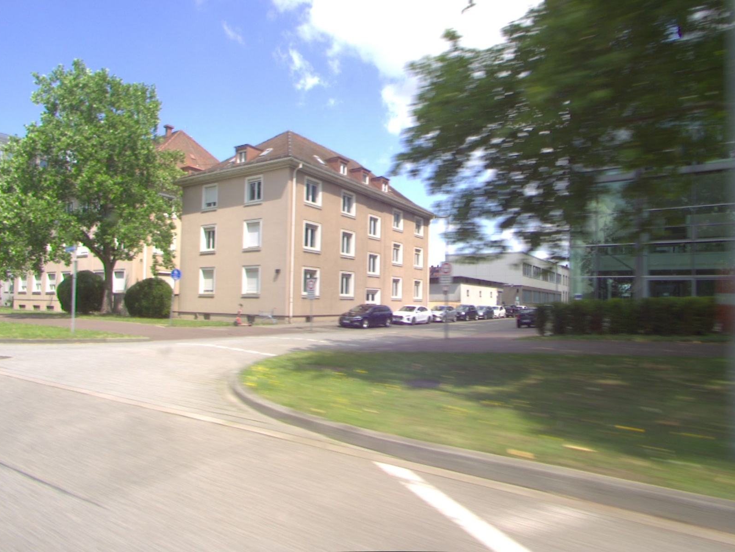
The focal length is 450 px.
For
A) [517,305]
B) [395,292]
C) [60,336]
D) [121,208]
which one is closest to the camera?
[60,336]

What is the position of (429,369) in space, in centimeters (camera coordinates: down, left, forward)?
(181, -126, 899)

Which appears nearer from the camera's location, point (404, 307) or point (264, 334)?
point (264, 334)

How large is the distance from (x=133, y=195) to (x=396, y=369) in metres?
31.2

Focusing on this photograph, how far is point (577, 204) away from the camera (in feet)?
24.2

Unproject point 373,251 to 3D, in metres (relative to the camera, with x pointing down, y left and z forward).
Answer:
(-1.93, -0.51, 37.38)

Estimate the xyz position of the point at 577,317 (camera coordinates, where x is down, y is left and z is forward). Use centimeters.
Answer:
(160, -845, 1771)

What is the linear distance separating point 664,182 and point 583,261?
70589 mm

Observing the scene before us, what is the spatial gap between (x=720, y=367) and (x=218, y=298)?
30.0 meters

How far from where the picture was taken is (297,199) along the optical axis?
29.9 metres

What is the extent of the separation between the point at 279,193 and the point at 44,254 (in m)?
17.7

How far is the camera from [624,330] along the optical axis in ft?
54.9

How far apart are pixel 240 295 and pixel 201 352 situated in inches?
724

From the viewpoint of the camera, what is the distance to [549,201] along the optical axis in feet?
30.8

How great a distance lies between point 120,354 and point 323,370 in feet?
22.3

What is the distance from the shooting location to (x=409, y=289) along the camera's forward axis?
42.3 m

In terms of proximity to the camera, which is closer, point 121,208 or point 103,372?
point 103,372

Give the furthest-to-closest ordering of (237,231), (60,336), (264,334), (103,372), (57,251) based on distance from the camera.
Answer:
(237,231), (57,251), (264,334), (60,336), (103,372)

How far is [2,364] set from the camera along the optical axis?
10528 mm

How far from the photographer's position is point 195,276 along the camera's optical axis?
34276 mm

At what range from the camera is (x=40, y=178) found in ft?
93.3

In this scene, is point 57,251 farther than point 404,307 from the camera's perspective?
No

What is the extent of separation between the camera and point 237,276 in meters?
31.7
